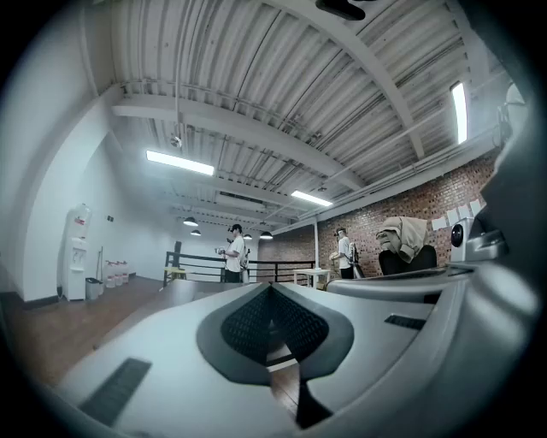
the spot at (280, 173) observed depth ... 309.6 centimeters
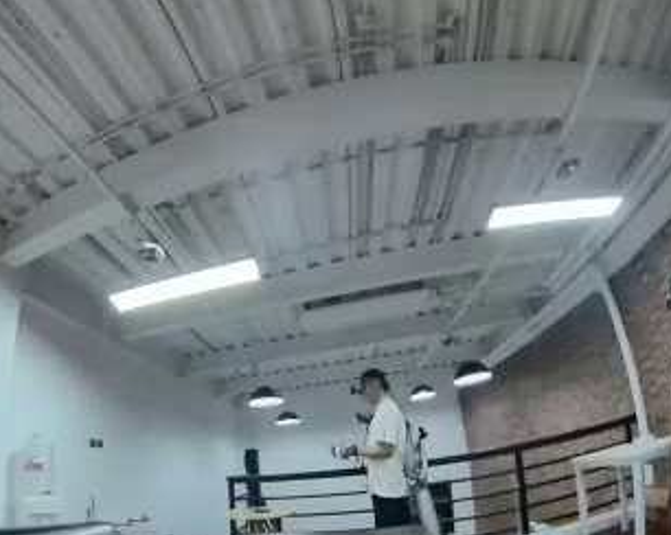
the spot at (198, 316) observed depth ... 343.6 centimeters
